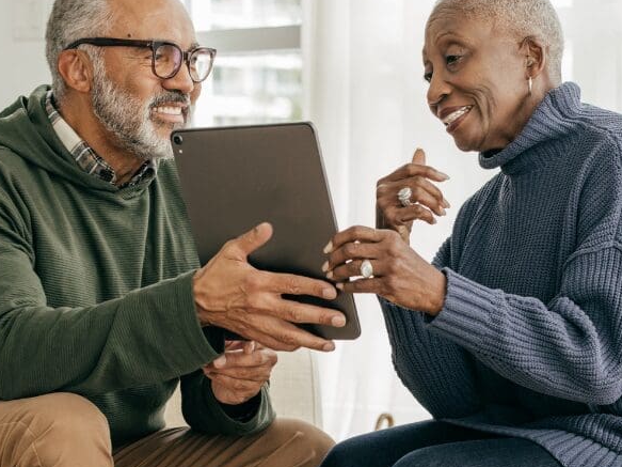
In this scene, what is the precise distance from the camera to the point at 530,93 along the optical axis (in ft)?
5.68

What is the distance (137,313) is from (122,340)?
1.4 inches

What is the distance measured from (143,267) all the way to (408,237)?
412 millimetres

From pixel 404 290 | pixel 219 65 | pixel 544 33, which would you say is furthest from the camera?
pixel 219 65

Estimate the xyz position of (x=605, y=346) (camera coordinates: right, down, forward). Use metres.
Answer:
(0.36, 0.14, 1.48)

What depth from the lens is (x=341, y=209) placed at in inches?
128

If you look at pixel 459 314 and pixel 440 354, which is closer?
pixel 459 314

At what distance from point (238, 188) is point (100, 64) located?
442 millimetres

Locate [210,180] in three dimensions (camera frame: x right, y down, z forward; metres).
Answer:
(-0.12, -0.07, 1.50)

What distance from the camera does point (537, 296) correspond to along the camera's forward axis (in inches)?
65.1

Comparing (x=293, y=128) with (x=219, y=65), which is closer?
(x=293, y=128)

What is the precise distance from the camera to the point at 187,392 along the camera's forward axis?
184 cm

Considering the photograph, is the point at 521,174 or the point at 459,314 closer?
the point at 459,314

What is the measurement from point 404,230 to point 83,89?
53cm

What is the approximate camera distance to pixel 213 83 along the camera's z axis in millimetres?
3894

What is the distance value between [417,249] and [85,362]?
1862 millimetres

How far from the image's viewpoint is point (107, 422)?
1582mm

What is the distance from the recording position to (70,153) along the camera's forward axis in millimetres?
1793

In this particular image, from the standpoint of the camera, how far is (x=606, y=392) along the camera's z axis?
1.50 metres

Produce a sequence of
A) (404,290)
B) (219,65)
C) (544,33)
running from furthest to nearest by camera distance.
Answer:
(219,65) → (544,33) → (404,290)

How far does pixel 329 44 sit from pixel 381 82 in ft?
0.59

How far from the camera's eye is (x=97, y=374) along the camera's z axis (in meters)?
1.48

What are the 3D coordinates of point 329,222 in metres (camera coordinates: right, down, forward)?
(0.02, -0.01, 1.51)
